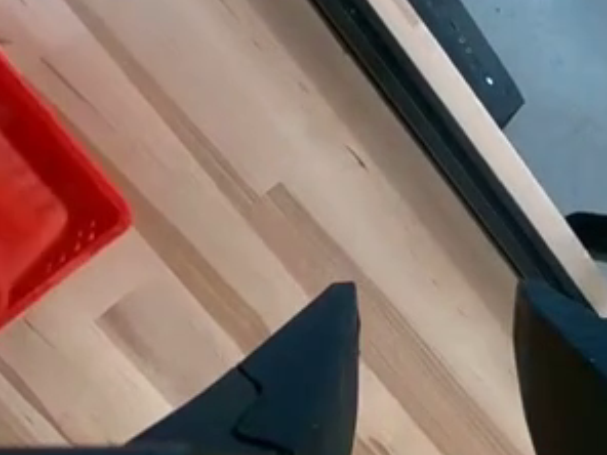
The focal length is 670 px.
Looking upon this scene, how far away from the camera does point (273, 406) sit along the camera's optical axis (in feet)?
0.22

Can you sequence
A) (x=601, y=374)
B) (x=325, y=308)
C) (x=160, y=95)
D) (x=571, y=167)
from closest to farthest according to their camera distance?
(x=601, y=374)
(x=325, y=308)
(x=160, y=95)
(x=571, y=167)

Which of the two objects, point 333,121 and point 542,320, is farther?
point 333,121

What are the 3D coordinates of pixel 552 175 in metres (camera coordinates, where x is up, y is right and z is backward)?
(0.098, 0.471, -1.209)

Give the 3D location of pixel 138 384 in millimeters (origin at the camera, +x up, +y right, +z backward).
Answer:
(-78, -81, -347)

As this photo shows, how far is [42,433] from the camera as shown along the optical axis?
0.34 meters

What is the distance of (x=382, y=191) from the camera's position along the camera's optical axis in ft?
1.18

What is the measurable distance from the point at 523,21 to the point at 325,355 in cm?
123.5

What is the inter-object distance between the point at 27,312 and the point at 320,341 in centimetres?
28.8

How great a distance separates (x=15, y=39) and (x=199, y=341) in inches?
6.69

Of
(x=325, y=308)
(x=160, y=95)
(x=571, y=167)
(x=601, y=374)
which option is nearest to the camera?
(x=601, y=374)

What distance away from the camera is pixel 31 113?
0.936ft

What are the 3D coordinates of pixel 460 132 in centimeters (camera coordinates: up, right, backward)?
(5.1, 8.5, -35.1)

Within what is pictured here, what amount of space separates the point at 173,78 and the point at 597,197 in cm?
109.0

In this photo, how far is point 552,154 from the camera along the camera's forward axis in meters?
1.21

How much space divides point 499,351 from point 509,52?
3.043ft

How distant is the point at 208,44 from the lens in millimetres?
338

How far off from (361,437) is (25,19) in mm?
272

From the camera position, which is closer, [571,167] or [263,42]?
[263,42]

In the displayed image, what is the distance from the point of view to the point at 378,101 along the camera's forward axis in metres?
0.36

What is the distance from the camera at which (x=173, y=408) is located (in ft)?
1.15

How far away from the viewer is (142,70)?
335mm

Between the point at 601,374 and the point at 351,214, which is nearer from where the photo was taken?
the point at 601,374
